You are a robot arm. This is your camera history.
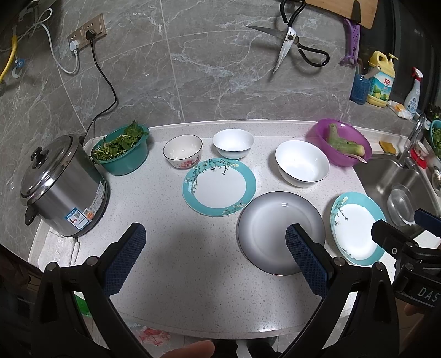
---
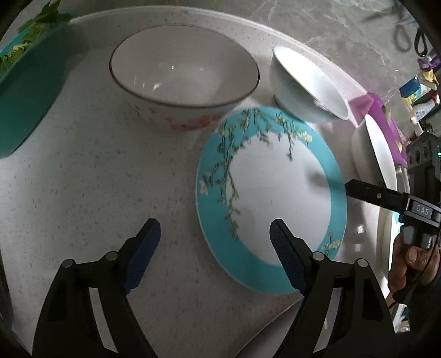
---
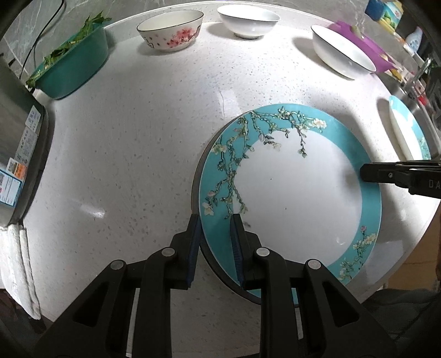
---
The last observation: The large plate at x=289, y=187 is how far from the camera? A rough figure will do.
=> 15 centimeters.
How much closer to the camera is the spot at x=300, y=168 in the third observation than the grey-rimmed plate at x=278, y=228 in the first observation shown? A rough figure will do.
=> 19 centimeters.
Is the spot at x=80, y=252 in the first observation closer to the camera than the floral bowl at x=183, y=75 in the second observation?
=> No.
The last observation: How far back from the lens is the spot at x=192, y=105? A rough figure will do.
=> 19 centimeters.
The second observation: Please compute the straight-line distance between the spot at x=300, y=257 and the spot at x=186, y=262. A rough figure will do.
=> 8 centimeters.
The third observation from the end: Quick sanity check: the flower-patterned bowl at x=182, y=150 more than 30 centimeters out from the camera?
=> Yes.
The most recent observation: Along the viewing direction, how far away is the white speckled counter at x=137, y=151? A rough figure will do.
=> 18 centimeters.
